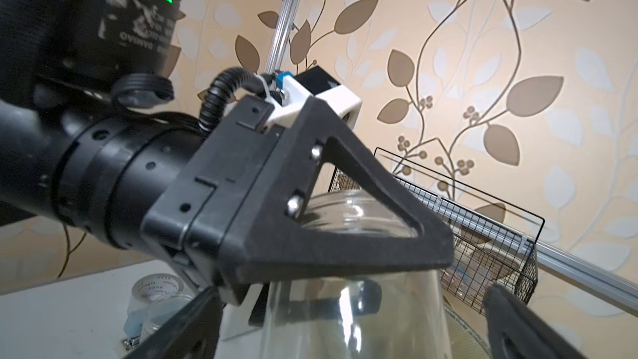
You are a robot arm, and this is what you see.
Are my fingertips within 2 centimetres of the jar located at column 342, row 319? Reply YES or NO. YES.
